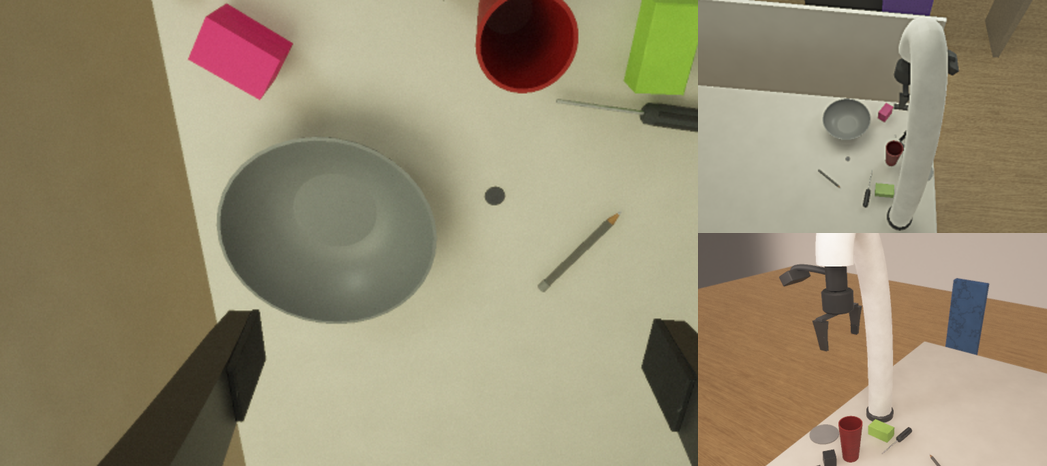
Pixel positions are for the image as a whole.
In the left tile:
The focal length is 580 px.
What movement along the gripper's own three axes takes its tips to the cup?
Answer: 6.9 cm to the right, 1.4 cm up and 35.3 cm forward
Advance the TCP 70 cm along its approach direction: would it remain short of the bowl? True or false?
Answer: false
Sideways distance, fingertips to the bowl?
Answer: 10.5 cm to the left
